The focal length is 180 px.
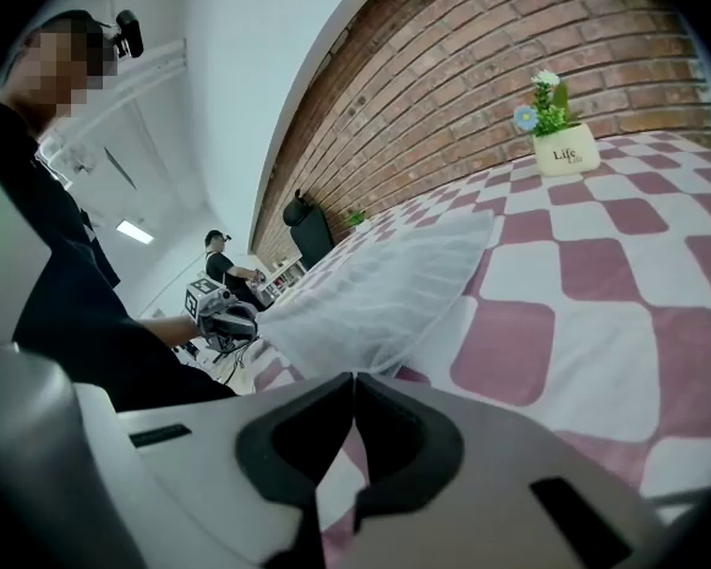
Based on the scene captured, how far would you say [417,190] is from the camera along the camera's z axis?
685 mm

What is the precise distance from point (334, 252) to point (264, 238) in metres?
2.33

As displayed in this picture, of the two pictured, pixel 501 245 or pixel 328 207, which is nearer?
pixel 501 245

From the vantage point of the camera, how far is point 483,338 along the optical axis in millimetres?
122

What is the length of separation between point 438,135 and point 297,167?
89.1 centimetres

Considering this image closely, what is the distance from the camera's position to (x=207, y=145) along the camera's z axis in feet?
4.44

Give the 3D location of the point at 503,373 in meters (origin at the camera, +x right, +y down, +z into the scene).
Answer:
(0.095, 0.058, 0.093)

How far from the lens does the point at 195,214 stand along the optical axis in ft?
11.12

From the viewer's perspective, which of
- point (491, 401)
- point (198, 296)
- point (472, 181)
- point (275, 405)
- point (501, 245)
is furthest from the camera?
point (472, 181)

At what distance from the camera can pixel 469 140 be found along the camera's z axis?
430mm

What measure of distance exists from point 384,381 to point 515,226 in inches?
9.88

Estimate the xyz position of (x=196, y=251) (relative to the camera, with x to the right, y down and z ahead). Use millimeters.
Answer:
(-3791, -781, 3582)

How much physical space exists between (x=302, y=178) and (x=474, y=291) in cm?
125.0

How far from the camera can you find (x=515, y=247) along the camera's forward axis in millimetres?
165

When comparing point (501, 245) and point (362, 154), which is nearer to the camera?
point (501, 245)

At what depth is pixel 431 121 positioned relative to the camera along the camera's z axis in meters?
0.46

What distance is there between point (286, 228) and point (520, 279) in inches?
78.08

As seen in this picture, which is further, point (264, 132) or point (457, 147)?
point (264, 132)

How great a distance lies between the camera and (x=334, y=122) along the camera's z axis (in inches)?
26.31

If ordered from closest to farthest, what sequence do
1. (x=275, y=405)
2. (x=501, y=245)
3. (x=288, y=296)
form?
1. (x=275, y=405)
2. (x=501, y=245)
3. (x=288, y=296)

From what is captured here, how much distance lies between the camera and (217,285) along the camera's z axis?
37.5 centimetres

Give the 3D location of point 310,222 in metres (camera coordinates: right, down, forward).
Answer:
(-0.302, -0.416, 1.176)

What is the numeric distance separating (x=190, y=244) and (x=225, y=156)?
3.52 metres
